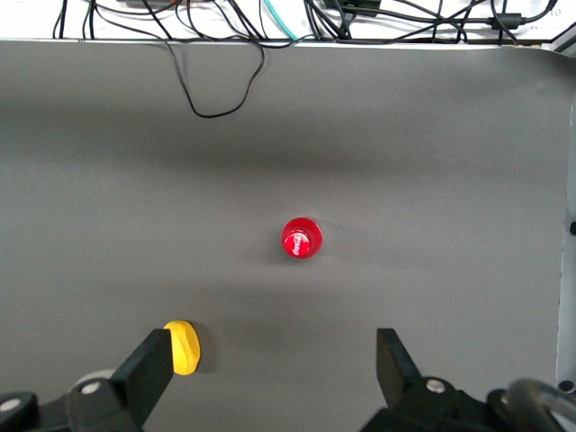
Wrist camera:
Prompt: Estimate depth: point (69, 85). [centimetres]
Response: About 55.9 cm from the camera.

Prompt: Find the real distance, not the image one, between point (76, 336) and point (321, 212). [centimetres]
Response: Estimated: 44.5 cm.

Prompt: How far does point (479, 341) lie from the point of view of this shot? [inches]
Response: Looks like 20.3 in.

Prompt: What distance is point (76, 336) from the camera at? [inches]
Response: 22.0 in, roughly.

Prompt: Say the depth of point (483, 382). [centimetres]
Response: About 51.4 cm from the camera.

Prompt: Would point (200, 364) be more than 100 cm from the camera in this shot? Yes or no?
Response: No.

